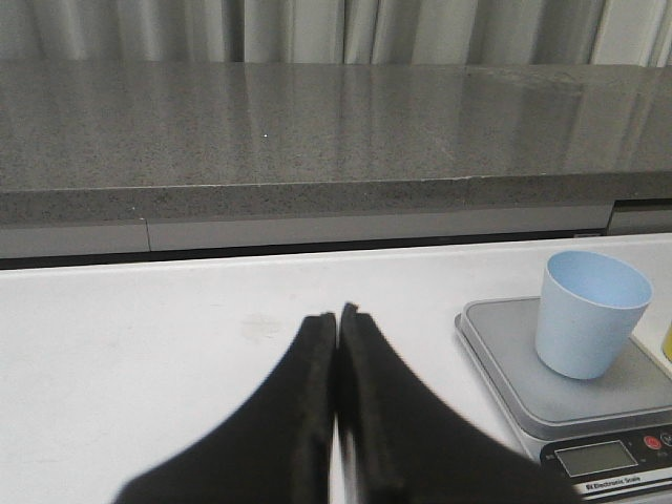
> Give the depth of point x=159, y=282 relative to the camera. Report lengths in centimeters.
56.5
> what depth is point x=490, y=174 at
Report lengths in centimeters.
62.0
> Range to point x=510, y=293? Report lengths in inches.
22.6
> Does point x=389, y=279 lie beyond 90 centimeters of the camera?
no
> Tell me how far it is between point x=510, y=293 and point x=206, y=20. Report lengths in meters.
0.837
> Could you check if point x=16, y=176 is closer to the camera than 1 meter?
yes
